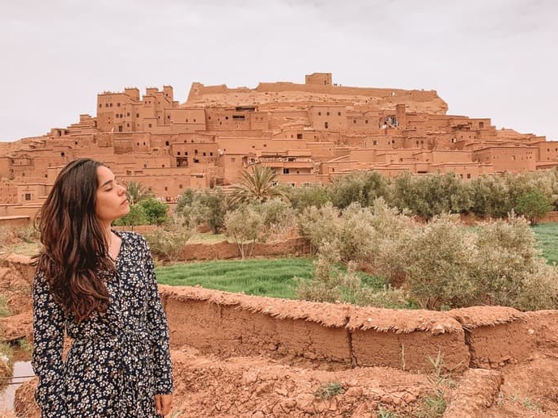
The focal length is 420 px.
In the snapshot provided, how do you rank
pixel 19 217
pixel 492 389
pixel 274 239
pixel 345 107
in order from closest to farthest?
pixel 492 389
pixel 274 239
pixel 19 217
pixel 345 107

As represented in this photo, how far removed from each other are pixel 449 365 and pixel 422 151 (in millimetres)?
31513

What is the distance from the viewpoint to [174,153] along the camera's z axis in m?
38.3

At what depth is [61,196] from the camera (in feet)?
6.59

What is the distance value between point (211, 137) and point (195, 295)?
3666 cm

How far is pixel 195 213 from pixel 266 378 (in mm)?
18102

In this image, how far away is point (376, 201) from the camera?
14314 millimetres

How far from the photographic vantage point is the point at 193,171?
32.4 meters

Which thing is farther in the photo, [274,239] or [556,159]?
[556,159]

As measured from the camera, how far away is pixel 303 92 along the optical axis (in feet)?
224

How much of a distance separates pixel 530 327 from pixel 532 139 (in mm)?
47842

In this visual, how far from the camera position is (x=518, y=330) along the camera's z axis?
4.01 m

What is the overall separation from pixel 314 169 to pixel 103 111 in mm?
26451

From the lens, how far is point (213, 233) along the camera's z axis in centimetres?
2156

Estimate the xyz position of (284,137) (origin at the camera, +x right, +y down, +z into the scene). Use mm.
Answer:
(563, -7083, 41002)

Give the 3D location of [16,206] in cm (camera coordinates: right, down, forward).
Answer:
(-1427, -14, 2295)

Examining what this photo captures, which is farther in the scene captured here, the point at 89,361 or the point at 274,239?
the point at 274,239

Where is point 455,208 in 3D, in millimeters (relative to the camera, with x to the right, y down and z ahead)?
(9614, -55, 22710)

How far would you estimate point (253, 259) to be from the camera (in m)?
13.6

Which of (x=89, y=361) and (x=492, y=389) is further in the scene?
(x=492, y=389)

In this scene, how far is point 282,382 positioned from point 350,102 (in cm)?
6385

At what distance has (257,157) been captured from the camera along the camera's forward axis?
34862mm

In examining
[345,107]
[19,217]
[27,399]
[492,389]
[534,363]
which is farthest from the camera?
[345,107]
